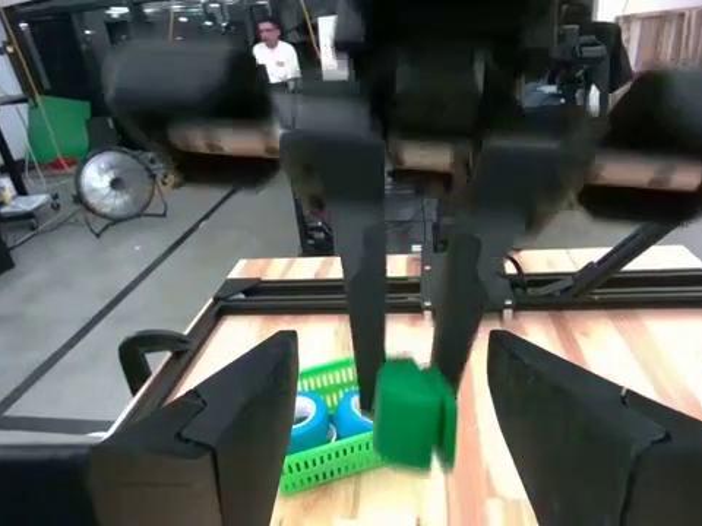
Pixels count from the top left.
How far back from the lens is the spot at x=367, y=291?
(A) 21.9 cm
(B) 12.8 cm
(B) 12.8 cm
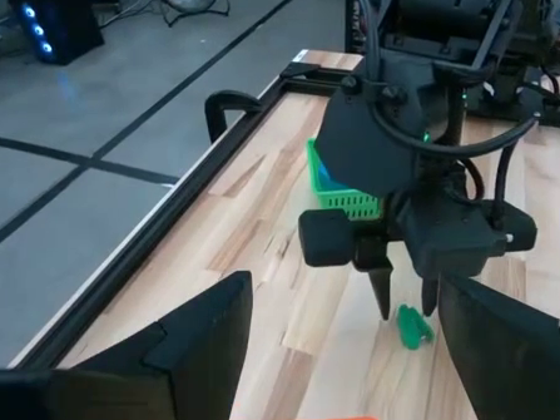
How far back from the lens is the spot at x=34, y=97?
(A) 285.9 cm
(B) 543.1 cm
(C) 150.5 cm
(A) 285.9 cm
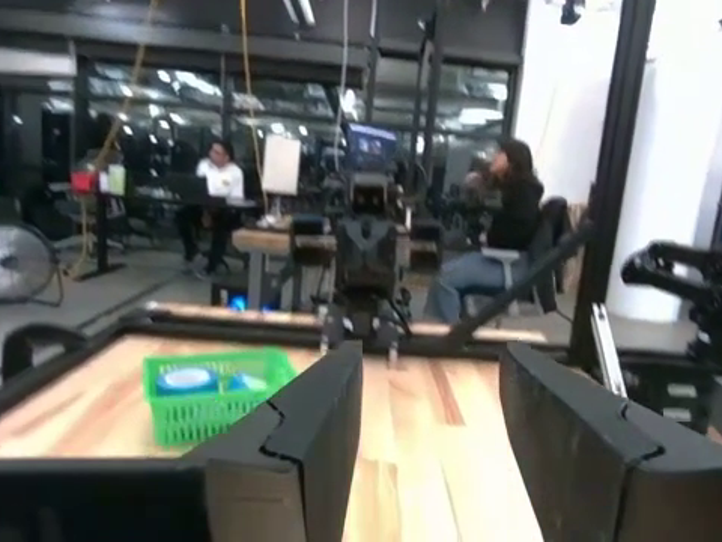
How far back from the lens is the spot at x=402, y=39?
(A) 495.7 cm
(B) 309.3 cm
(A) 495.7 cm
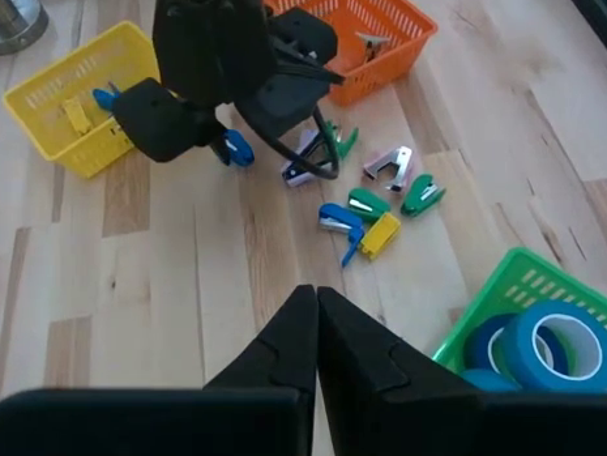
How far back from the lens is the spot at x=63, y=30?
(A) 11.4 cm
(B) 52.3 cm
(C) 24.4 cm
(B) 52.3 cm
